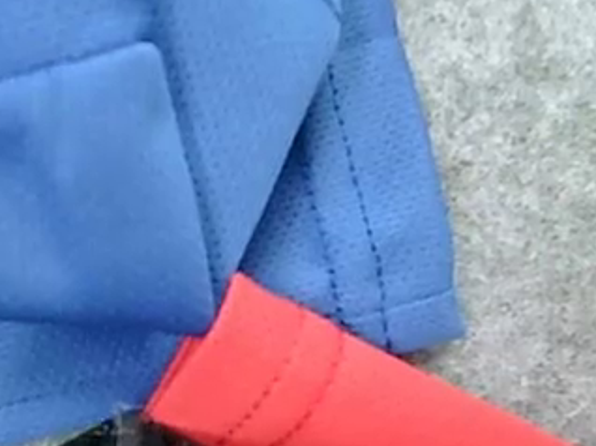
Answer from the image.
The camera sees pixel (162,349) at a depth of 5 in.
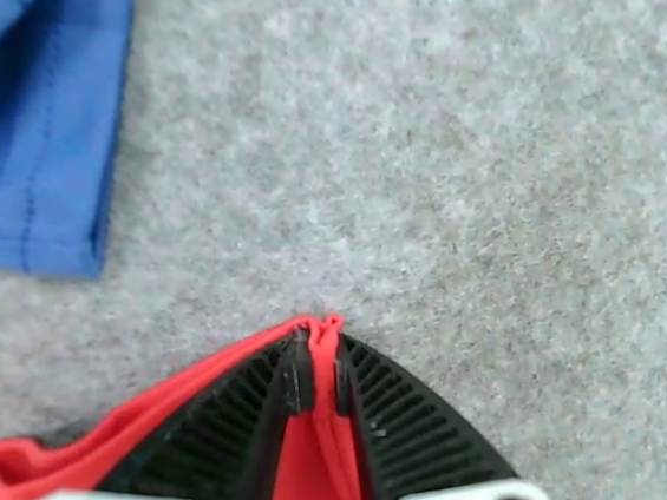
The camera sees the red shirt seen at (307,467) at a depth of 5 in.
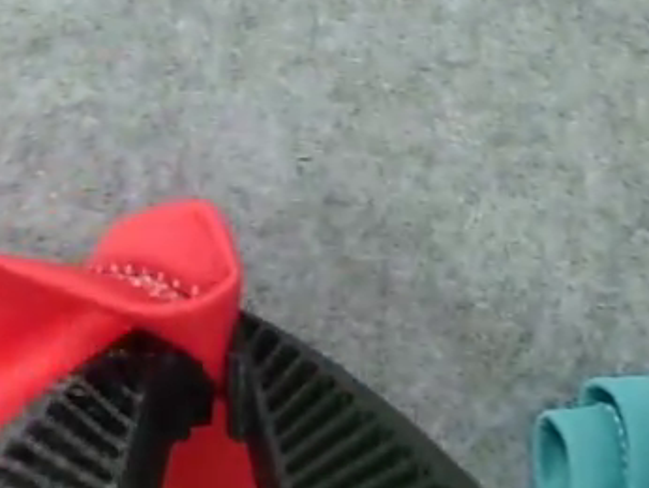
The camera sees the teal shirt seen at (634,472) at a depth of 6 in.
